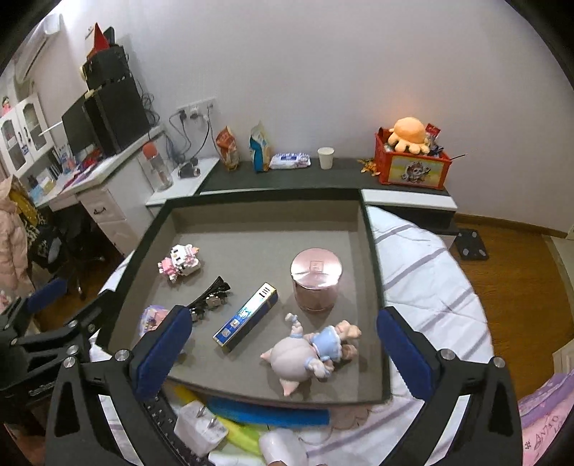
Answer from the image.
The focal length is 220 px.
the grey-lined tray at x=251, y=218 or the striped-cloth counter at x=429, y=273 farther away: grey-lined tray
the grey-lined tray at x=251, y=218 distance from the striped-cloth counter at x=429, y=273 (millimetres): 249
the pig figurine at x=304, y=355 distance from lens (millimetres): 159
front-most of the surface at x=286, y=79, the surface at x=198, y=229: surface at x=198, y=229
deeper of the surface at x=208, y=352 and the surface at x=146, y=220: surface at x=146, y=220
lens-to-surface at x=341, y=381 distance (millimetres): 170
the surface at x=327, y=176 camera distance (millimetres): 951
